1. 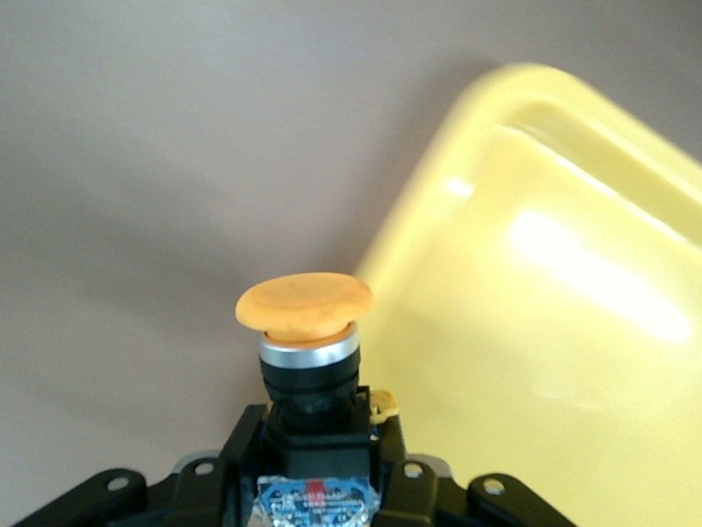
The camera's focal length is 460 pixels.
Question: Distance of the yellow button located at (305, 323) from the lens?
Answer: 129 mm

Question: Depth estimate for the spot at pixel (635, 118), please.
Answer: 234 mm

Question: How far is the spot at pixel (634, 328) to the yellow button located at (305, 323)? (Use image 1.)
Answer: 220 mm

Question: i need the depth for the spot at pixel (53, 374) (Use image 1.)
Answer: 245 mm

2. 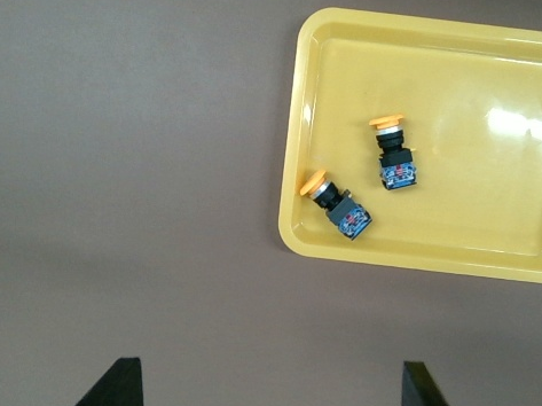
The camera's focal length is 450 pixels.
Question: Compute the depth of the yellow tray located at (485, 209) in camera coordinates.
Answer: 488 mm

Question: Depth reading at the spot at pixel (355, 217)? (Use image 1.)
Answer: 236 mm

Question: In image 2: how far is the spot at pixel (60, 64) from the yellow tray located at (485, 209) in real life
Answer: 512 mm

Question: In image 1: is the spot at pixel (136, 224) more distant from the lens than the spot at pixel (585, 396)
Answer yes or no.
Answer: no

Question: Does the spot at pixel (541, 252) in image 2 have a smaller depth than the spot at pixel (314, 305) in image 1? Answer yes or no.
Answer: no

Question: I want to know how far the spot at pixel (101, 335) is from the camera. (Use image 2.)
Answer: 556 mm

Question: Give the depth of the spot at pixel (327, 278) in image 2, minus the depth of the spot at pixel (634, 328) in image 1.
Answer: 257 mm

